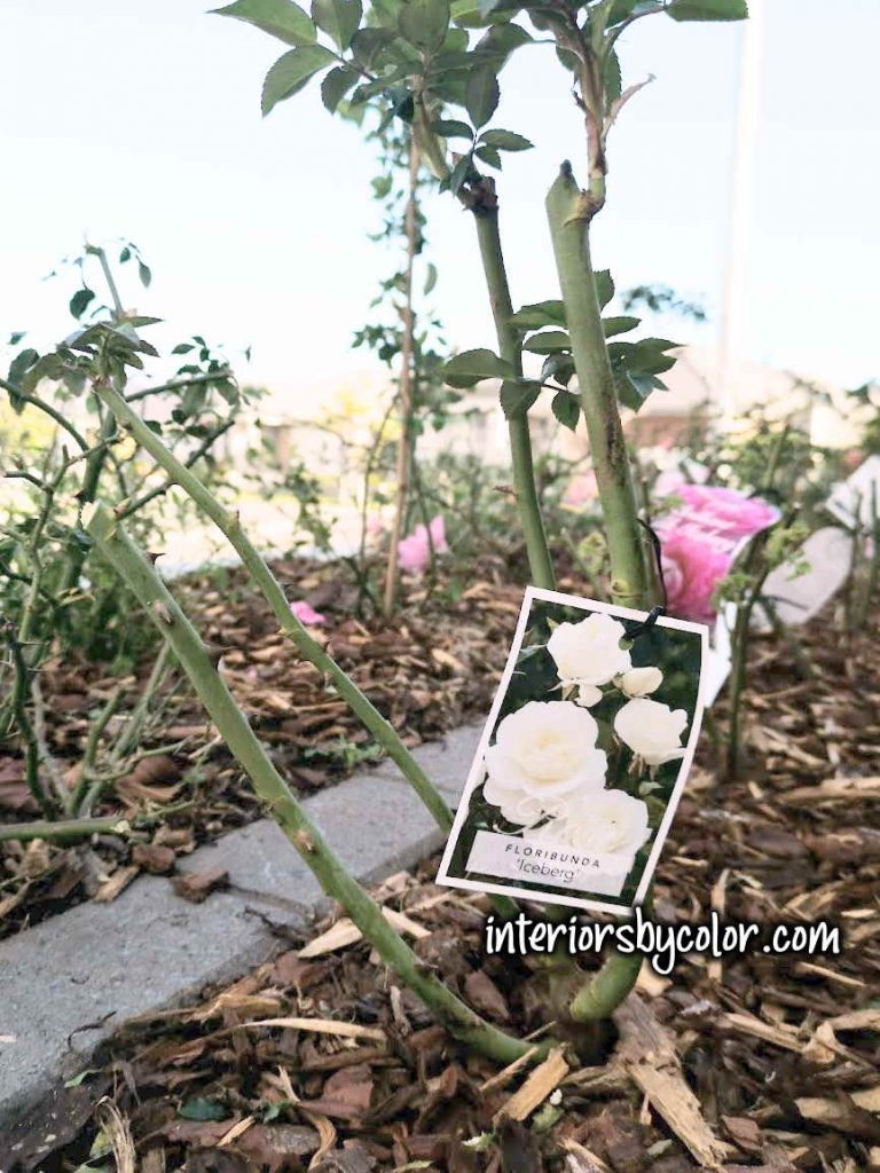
In real life, the thorny stem near 283,796 is about 300 mm long.
Measured along its longest side, the rose plant stem near 612,486 is about 348 mm.
The photo places the thorny stem near 283,796 at a depth of 649 mm.
